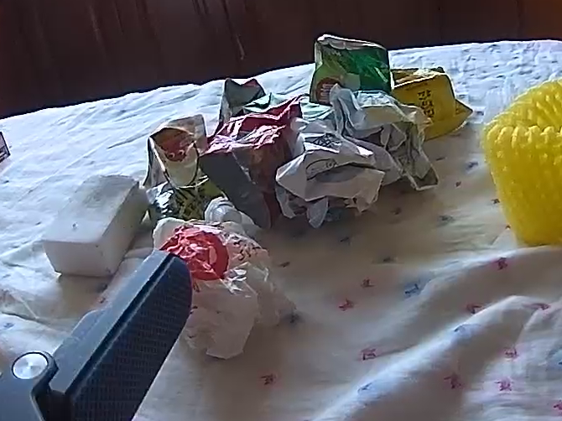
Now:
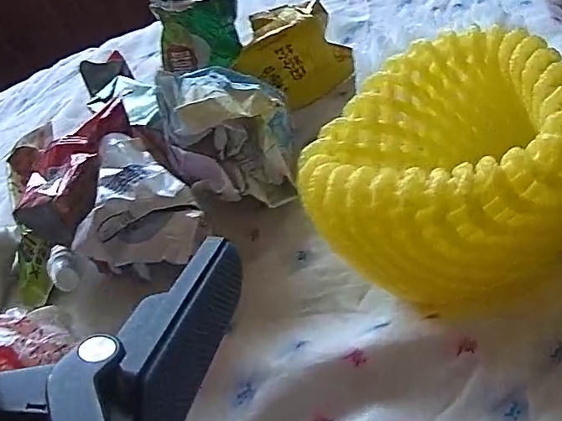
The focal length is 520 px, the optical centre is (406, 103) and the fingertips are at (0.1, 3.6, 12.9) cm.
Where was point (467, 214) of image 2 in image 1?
out of view
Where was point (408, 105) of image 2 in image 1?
[542, 112]
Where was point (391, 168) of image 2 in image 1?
[550, 127]
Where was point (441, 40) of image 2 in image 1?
out of view
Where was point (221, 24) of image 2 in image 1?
[380, 66]
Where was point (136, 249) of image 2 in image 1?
[335, 186]
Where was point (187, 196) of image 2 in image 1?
[374, 161]
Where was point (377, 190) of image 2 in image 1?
[548, 134]
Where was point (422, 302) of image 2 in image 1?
[538, 240]
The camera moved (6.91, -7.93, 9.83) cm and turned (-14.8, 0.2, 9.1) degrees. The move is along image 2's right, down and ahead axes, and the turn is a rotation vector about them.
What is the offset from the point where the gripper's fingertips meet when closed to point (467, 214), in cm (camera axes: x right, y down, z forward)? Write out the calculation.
In image 1: out of view, so can't triangulate
Depth by eye ~ 12.8 cm
Right of the camera = (x - centre x) * depth / focal length = (467 - 406) * 12.8 / 520 = 1.5 cm
Down from the camera = (y - centre y) * depth / focal length = (214 - 103) * 12.8 / 520 = 2.7 cm
Offset = (right, down, depth) - fingertips = (1.5, 2.7, 12.8) - (0.1, 3.6, 12.9) = (1.4, -0.9, -0.1) cm
Between the fingers? yes
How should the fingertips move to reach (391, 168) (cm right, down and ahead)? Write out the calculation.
In image 1: (550, 127)
Lens distortion: small
Corrected for the turn = (550, 127) rotated by (14.8, -0.2, -9.1) degrees = (543, -32)
Parallax in y = -32 - 168 = -200 px
Pixels from centre = -32 - 103 = -135 px
Depth = (focal length * move down - pixels from centre * move ahead) / parallax = (520 * (-7.93) - (-135) * 9.83) / (-200) = (-4123.6 - (-1327.05)) / (-200) = -2796.55 / (-200) = 14.0 cm
Right of the camera = (x - centre x) * depth / focal length = (391 - 406) * 14.0 / 520 = -0.4 cm
Down from the camera = (y - centre y) * depth / focal length = (168 - 103) * 14.0 / 520 = 1.8 cm
Offset = (right, down, depth) - fingertips = (-0.4, 1.8, 14.0) - (0.1, 3.6, 12.9) = (-0.5, -1.8, 1.1) cm
Between the fingers? maybe
